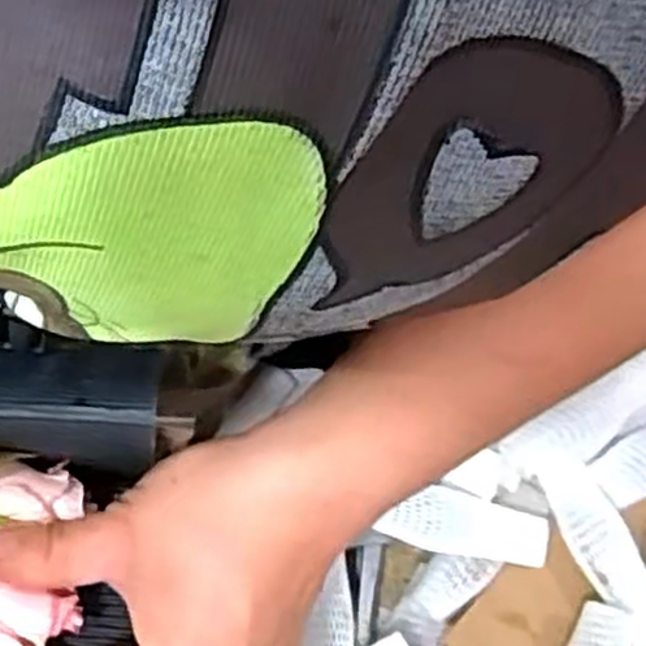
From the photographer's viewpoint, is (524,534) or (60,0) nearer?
(60,0)

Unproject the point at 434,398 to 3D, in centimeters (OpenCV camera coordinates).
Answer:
(3.1, 2.1, 27.9)

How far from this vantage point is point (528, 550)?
440 mm

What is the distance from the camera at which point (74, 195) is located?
152 mm

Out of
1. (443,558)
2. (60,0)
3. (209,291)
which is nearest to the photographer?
(60,0)

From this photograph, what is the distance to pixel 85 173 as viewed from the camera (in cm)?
14.7

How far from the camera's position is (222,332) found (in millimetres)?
198

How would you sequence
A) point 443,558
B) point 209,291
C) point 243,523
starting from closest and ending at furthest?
1. point 209,291
2. point 243,523
3. point 443,558

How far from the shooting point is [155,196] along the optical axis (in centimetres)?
15.4

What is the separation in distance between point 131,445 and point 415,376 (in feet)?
0.387

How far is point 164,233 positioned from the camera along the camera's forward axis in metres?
0.162

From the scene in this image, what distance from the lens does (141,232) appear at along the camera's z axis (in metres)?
0.161

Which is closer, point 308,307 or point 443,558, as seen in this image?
point 308,307

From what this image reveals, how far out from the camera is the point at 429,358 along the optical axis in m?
0.277

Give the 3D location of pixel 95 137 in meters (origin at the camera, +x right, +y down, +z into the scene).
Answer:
(-0.037, -0.030, 0.142)

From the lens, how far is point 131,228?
0.525ft

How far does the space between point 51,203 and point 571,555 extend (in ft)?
1.150

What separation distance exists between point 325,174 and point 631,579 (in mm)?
336

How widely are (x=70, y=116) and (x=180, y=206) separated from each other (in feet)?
0.085

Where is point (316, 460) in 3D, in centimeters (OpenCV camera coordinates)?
(-0.3, 4.0, 27.7)

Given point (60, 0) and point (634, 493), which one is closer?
point (60, 0)

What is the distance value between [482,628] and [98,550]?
0.210 meters

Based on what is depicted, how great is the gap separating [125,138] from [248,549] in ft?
0.531
